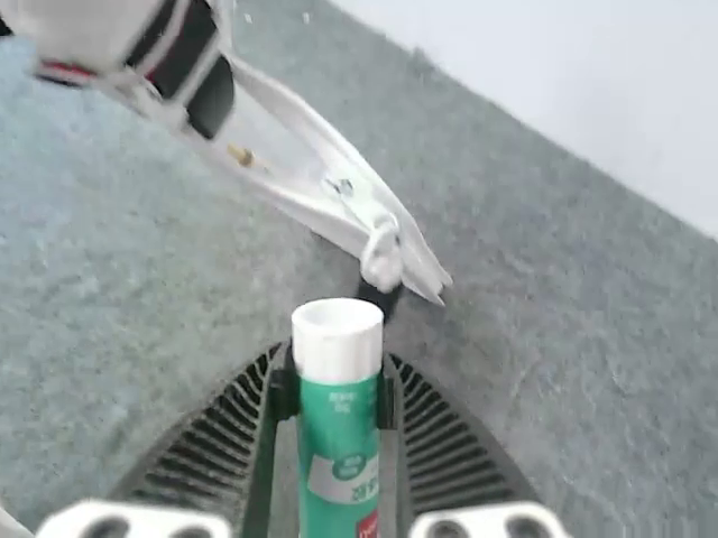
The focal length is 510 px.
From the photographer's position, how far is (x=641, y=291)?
0.443m

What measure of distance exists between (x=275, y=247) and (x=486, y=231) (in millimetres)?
200

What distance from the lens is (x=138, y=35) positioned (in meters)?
0.184

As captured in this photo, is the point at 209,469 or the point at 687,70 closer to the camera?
the point at 209,469

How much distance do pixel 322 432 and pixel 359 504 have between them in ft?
0.079

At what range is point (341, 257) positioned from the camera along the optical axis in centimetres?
44.4

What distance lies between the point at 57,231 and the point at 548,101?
48.5cm

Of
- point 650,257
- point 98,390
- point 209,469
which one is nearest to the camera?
point 209,469

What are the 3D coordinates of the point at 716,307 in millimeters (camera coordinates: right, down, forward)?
(310, 36, 435)

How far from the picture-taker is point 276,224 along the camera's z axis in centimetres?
46.4

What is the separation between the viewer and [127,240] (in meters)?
0.428

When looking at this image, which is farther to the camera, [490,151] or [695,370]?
[490,151]

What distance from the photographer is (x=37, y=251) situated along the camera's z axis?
1.335 ft

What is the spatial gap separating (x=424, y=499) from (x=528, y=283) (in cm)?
39.3

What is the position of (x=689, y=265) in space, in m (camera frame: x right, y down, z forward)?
(0.305, -0.001, 0.463)

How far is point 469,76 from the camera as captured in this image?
1.941ft

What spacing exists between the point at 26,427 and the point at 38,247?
15.3 centimetres

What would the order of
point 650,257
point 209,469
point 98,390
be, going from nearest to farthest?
1. point 209,469
2. point 98,390
3. point 650,257

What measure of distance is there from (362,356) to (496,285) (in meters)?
0.351

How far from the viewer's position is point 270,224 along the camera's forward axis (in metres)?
0.464

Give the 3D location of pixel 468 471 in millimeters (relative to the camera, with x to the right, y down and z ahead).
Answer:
(20, 36, 89)

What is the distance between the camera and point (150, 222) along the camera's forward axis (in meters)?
0.447

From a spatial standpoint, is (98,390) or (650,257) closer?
(98,390)
